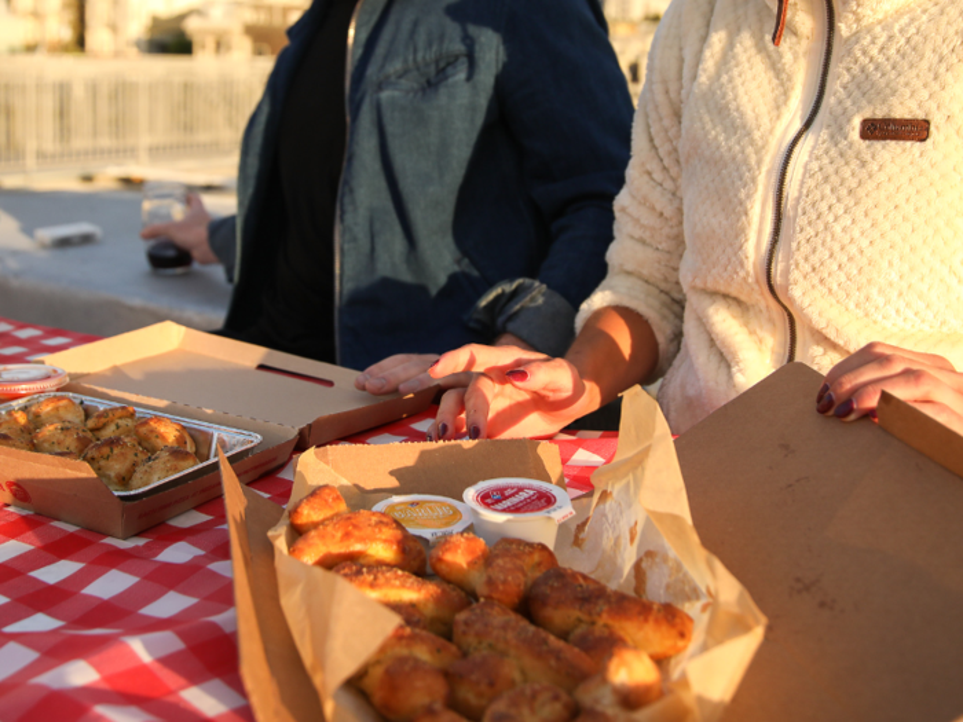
which bigger the dipping sauce cup at x=517, y=509 vs the plastic cup at x=165, y=212: plastic cup
the plastic cup at x=165, y=212–the dipping sauce cup at x=517, y=509 distance (feet): 3
